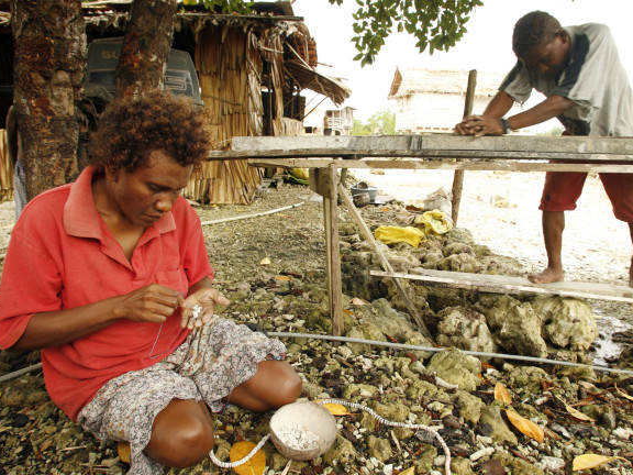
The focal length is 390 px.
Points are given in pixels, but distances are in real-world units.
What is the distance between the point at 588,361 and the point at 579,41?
2.27 meters

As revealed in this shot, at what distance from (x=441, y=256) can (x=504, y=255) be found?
52.1 inches

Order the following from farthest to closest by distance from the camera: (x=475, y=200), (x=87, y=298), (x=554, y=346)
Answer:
(x=475, y=200)
(x=554, y=346)
(x=87, y=298)

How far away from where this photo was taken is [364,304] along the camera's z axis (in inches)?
126

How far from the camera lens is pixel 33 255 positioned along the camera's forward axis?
142 cm

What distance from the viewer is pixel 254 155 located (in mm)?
2389

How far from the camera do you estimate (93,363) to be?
5.14ft

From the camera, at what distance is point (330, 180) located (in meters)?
2.55

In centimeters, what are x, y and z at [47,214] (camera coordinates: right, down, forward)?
(-92, -8, 146)

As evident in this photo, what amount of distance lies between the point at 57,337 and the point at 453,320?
2.40m

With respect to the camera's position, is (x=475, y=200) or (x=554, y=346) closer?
(x=554, y=346)

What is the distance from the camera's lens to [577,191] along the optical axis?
9.42 ft

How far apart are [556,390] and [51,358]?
2452 millimetres

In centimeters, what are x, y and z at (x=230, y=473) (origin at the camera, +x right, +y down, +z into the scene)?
(-33, 93, 160)

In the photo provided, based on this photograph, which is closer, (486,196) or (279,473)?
(279,473)

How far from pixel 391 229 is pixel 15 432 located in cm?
406

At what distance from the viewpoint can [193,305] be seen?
1644mm

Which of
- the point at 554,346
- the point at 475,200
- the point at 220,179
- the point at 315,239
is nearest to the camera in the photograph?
the point at 554,346

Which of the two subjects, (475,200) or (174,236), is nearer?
(174,236)

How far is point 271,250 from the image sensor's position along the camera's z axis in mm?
4603

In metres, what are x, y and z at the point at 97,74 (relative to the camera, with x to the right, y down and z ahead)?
(-2.98, -2.24, 5.72)

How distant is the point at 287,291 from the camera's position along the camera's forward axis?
335 centimetres

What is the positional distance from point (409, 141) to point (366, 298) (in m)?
1.81
